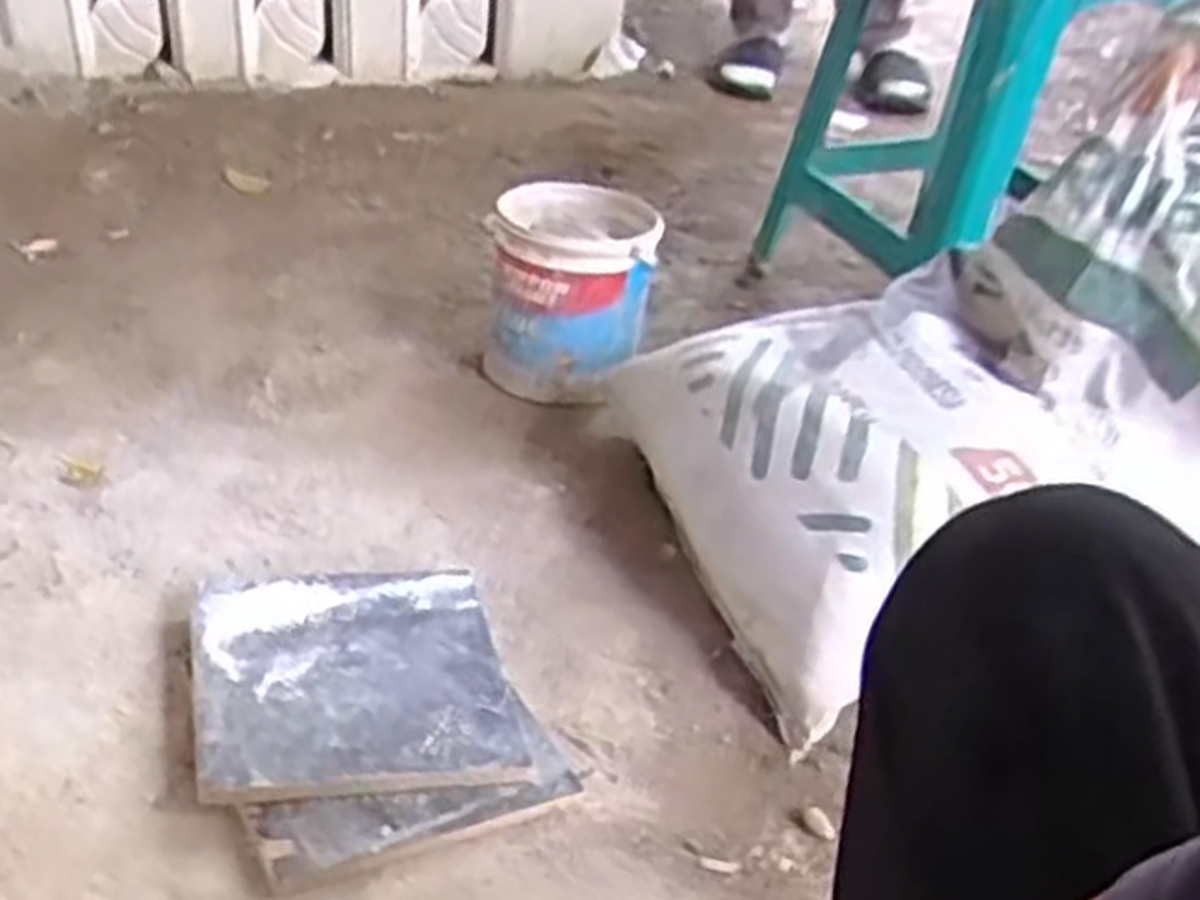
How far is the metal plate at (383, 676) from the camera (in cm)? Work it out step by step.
Opposite edges: (191, 740), (528, 713)
Real span ≈ 27.8 cm
Apparent span = sqrt((528 - 191)^2 + (740 - 713)^2) = 338 px
Focal length ≈ 1230 px
Distance from the camera = focal length * real span / apparent span = 1230 * 27.8 / 338 = 101.2 cm
